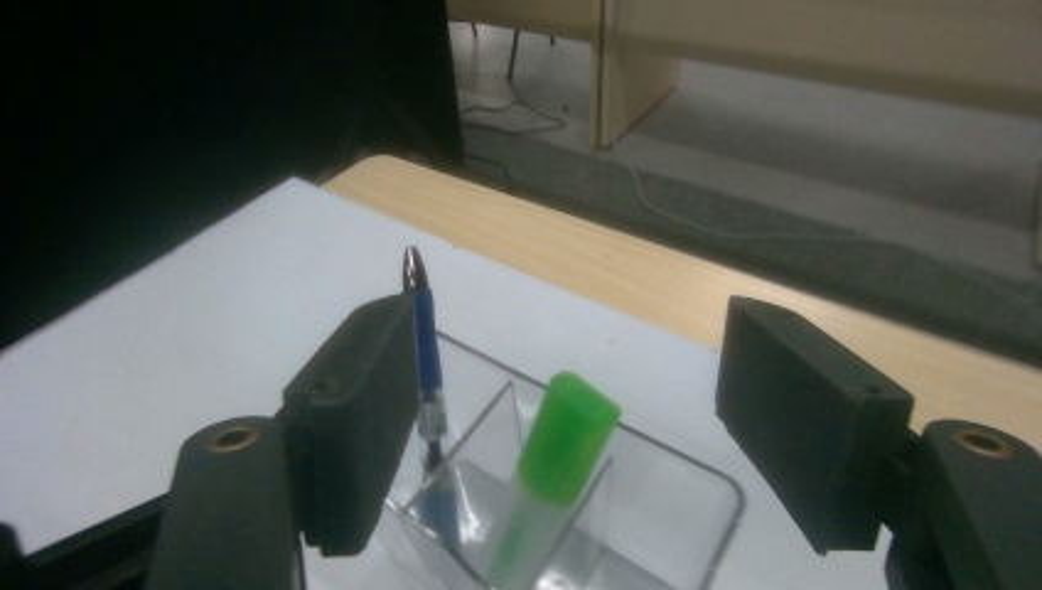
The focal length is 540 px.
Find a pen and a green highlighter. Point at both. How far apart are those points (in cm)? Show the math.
Pen: pixel (431, 426), depth ≈ 20.5 cm
Green highlighter: pixel (576, 419), depth ≈ 16.4 cm
Difference in the image plane ≈ 5.3 cm
Depth difference = 20.5 − 16.4 = 4.1 cm
Total distance = √(difference in the image plane² + depth difference²) = √(5.3² + 4.1²) = 6.7 cm
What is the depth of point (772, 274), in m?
1.33
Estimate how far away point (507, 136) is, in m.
1.88
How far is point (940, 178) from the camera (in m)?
1.57
